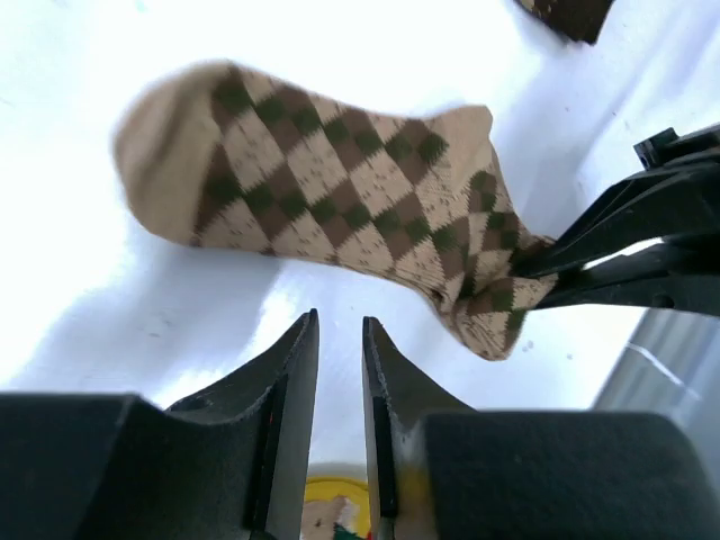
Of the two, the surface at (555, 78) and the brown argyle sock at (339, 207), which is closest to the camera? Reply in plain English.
In the comparison between the surface at (555, 78) and the brown argyle sock at (339, 207), the closer to the camera is the brown argyle sock at (339, 207).
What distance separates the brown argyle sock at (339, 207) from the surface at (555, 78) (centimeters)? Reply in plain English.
Measured point to point, the brown argyle sock at (339, 207) and the surface at (555, 78) are 16.6cm apart.
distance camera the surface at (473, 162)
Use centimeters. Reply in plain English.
The surface at (473, 162) is at a depth of 21.5cm.
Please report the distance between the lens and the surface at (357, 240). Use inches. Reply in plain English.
Looking through the camera, the surface at (357, 240) is about 8.4in away.
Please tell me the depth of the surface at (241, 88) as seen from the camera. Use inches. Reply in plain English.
The surface at (241, 88) is at a depth of 7.4in.
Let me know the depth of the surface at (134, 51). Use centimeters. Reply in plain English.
Along the camera's viewing axis, the surface at (134, 51) is 17.5cm out.
